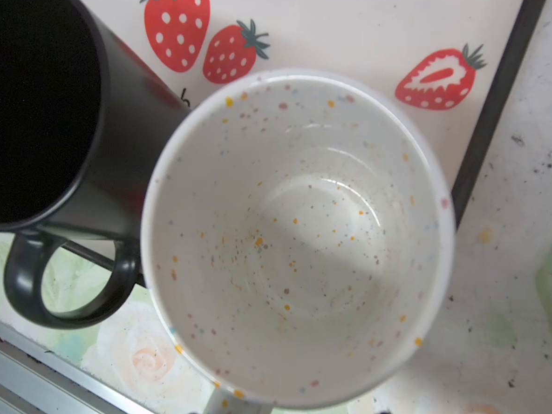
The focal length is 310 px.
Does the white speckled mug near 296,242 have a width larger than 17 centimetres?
no
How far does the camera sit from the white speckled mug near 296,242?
159 millimetres
